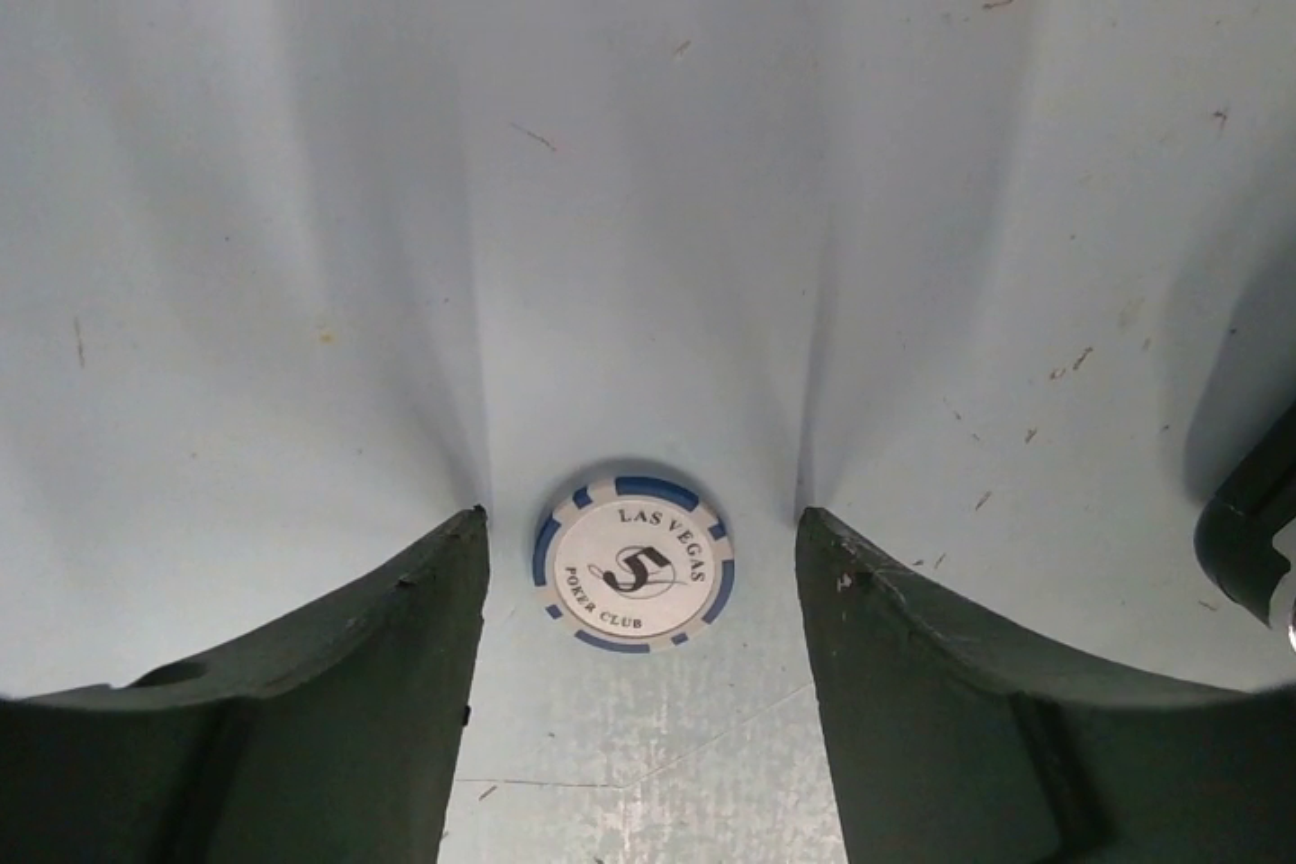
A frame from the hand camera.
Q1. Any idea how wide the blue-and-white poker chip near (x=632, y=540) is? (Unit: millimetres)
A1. Just about 39 mm.

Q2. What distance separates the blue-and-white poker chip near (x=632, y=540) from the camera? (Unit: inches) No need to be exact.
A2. The blue-and-white poker chip near (x=632, y=540) sits about 6 in away.

